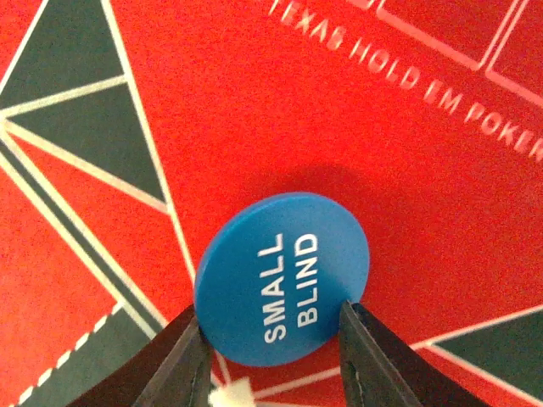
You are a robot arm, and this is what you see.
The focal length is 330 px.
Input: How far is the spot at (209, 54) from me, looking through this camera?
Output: Around 95 mm.
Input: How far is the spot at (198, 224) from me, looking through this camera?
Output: Around 96 mm.
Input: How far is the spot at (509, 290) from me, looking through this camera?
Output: Around 99 mm.
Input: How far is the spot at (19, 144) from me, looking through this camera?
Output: Around 95 mm.
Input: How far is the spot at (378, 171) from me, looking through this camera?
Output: Around 97 mm.
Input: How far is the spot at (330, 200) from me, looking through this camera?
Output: Around 80 mm.
